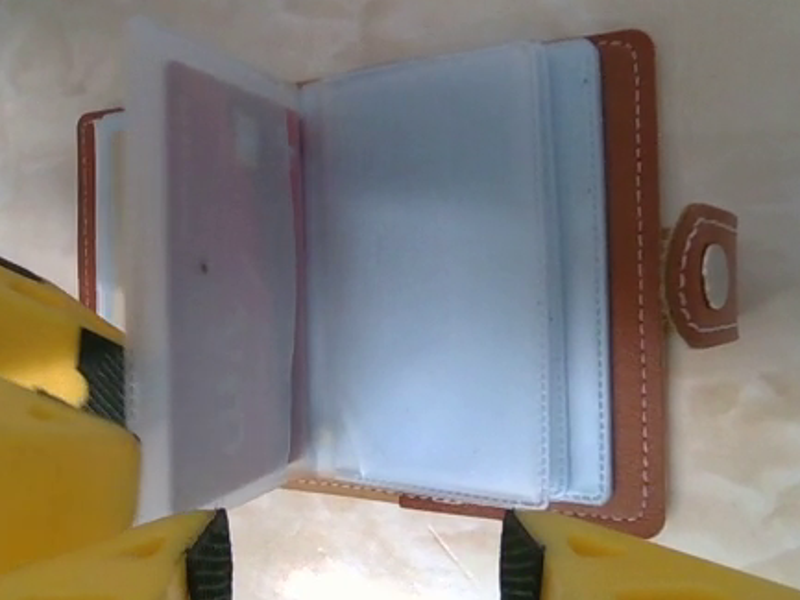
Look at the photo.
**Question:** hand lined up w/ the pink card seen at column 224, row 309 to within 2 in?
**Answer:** yes

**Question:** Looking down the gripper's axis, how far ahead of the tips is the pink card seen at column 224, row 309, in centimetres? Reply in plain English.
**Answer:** Measured along the approach axis, the fingertips are short of the pink card seen at column 224, row 309 by 6.4 cm.

